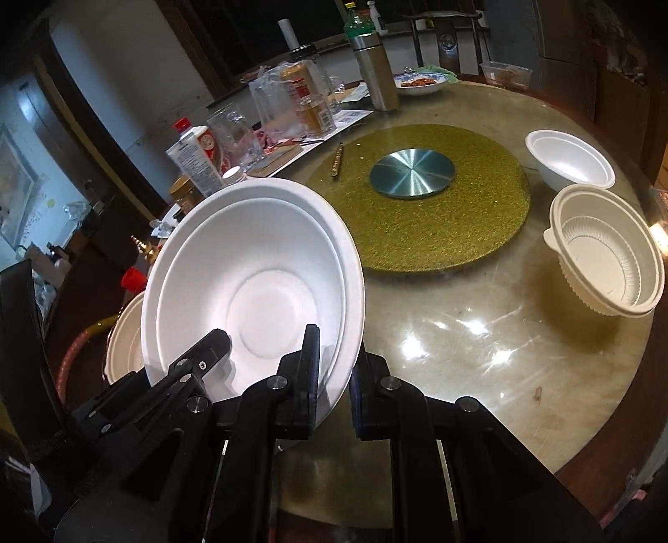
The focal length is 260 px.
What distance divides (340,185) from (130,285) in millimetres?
472

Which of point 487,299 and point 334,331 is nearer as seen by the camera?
point 334,331

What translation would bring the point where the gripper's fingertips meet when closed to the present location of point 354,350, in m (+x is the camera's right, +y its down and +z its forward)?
(0.008, -0.007, -0.035)

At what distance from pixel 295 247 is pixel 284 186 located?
0.130 ft

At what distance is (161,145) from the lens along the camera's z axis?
132.1cm

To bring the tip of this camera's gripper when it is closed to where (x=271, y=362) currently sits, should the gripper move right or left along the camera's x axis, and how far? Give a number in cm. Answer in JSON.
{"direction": "left", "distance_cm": 3.9}

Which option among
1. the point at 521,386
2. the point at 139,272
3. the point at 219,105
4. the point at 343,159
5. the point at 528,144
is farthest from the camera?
the point at 219,105

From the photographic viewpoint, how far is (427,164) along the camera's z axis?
0.315 m

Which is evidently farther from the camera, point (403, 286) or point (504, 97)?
point (504, 97)

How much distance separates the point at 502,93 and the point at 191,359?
81.3cm

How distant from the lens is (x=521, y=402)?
15.2 cm

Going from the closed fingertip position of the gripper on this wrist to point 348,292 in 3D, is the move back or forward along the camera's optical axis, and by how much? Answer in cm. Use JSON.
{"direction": "back", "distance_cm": 2.8}

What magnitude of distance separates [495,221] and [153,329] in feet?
1.067

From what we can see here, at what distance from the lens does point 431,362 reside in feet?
0.673

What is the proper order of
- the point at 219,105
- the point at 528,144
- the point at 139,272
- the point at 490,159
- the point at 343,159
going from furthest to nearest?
the point at 219,105
the point at 139,272
the point at 343,159
the point at 490,159
the point at 528,144

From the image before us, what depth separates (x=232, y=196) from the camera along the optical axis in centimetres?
14.8

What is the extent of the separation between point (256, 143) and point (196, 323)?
0.406m

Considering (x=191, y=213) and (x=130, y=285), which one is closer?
(x=191, y=213)

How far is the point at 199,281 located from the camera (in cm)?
16.7

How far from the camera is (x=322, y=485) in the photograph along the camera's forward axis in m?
0.168

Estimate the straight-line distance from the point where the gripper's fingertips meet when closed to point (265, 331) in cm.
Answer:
5.5

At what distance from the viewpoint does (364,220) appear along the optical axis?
299 mm

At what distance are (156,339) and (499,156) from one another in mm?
442

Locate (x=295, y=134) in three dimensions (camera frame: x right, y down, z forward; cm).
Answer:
(-7.7, -30.1, 49.7)

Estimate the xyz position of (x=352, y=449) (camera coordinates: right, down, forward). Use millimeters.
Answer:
(18, 150, 182)

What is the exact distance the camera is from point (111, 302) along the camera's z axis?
888 mm

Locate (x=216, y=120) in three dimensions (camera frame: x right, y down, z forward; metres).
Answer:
(-0.225, -0.299, 0.402)
